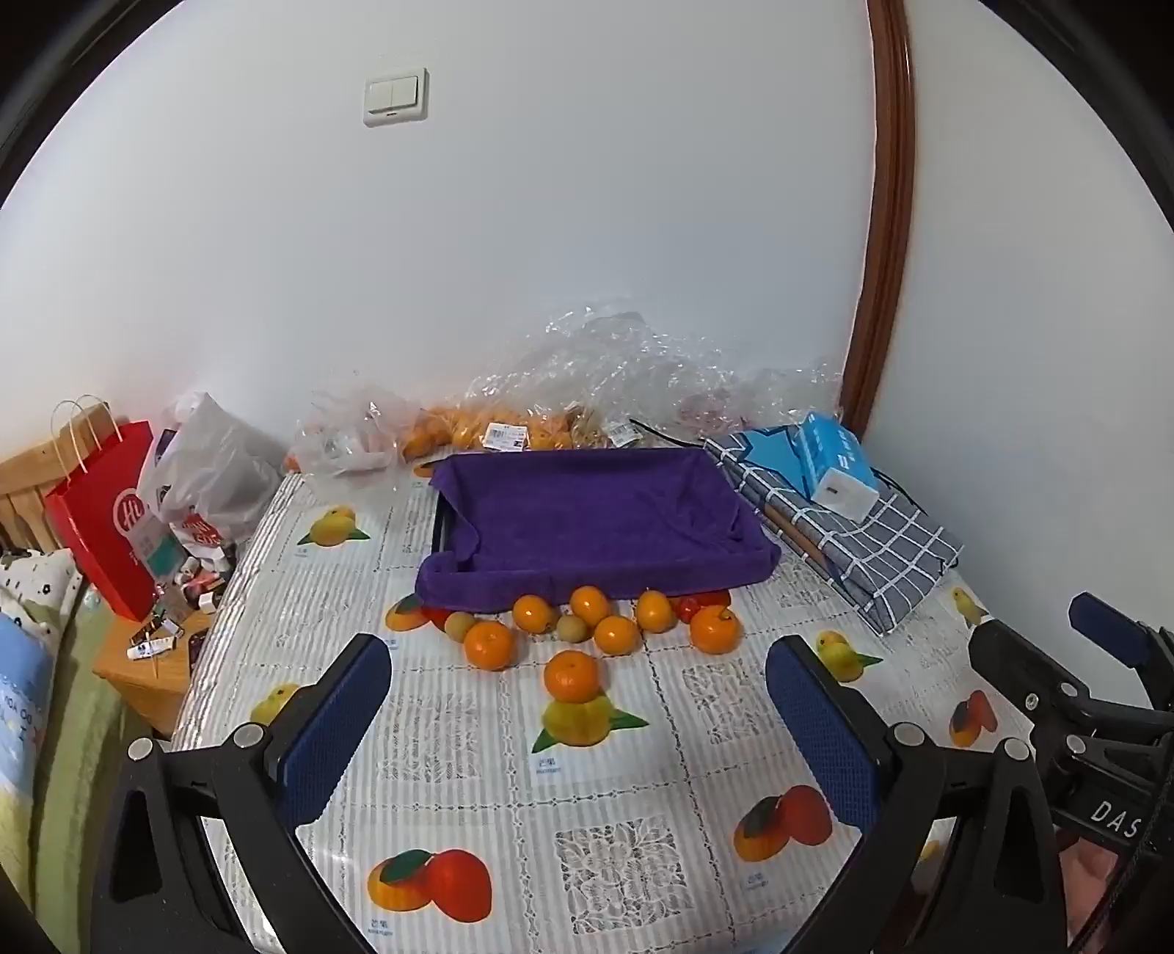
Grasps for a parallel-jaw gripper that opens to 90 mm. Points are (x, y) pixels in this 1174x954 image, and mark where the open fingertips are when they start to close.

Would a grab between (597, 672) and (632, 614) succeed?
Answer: No

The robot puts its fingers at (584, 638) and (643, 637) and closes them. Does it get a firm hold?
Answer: Yes

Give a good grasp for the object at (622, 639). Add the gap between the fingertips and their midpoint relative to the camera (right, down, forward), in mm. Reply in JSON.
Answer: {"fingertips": [[578, 644], [649, 638]], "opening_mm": 60, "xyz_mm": [31, 109, 361]}

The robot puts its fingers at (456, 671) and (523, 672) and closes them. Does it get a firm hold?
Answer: No

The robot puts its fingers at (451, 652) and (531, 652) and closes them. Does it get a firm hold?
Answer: Yes

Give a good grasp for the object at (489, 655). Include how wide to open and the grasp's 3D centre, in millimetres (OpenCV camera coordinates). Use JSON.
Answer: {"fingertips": [[446, 653], [534, 648]], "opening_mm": 72, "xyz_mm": [-69, 113, 345]}

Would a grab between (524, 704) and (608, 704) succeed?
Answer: No

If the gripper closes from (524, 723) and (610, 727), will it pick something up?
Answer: No

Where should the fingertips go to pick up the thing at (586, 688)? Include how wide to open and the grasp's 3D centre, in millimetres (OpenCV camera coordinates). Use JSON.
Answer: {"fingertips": [[531, 678], [611, 684]], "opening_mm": 62, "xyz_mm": [-4, 131, 327]}

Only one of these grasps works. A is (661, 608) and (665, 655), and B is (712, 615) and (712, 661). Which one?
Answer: B

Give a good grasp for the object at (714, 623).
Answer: [[676, 655], [751, 628]]

